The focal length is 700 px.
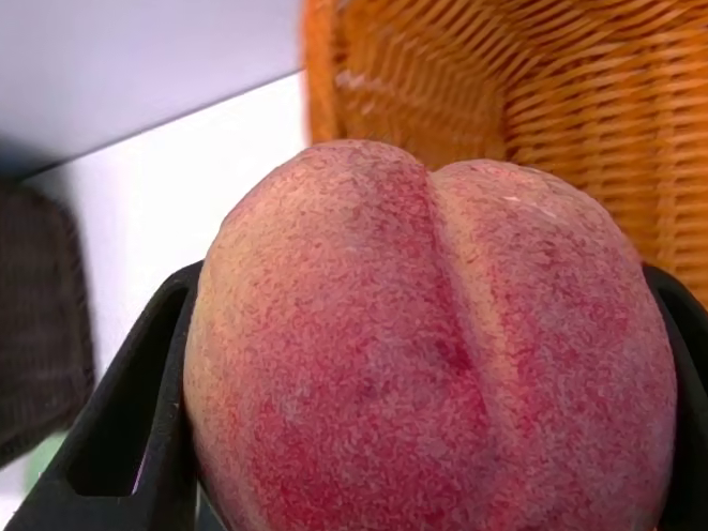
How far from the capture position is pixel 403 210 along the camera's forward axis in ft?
0.277

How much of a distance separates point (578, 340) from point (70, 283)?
39.1 cm

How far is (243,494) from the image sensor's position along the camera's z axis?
0.254 feet

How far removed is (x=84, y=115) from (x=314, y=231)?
1.082 ft

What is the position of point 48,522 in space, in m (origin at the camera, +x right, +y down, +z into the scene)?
(-0.032, 0.027, 0.072)

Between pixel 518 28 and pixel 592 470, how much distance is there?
0.705ft

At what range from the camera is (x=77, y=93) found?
1.129 ft

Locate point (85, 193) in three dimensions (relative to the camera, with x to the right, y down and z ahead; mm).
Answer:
(-167, -45, 435)

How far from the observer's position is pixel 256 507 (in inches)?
3.01

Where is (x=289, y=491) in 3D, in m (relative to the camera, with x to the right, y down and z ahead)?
(-0.007, 0.025, 0.074)

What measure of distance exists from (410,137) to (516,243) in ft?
0.555

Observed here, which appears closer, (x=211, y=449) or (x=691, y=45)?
(x=211, y=449)

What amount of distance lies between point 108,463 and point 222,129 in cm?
30.7

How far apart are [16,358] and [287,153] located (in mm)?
181

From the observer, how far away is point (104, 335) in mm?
418

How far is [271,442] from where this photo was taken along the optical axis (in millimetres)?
75

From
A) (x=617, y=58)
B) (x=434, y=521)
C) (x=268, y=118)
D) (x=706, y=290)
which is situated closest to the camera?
(x=434, y=521)

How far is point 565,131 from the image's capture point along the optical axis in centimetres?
26.4

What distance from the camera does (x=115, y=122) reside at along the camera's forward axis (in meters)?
0.387

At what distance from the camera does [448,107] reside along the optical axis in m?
0.258

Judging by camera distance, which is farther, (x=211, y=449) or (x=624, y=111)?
(x=624, y=111)

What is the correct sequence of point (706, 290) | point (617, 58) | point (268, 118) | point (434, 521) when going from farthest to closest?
1. point (268, 118)
2. point (617, 58)
3. point (706, 290)
4. point (434, 521)

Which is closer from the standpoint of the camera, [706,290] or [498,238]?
[498,238]
